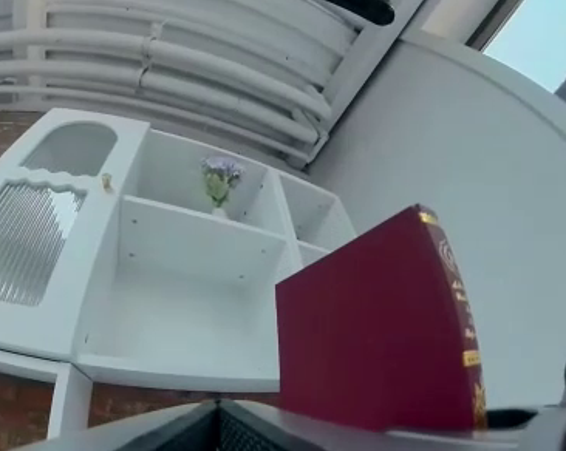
Tell me the distance from the camera to the point at (6,331).
Answer: Its depth is about 13.2 cm.
What's the as-the-crow-flies distance from the point at (6,331) to the point at (242,195)?
Answer: Roughly 73.6 cm in a straight line.
What distance is the point at (242,195) from the camera at?
Answer: It's roughly 81.1 cm from the lens.
Report the depth difference of the point at (293,221) with respect to the point at (181,371).
Answer: Roughly 70.2 cm.
Give the depth of the point at (268,153) relative to the camera.
Answer: 164.1 cm.
The point at (135,241) closer than the point at (44,244)?
Answer: No
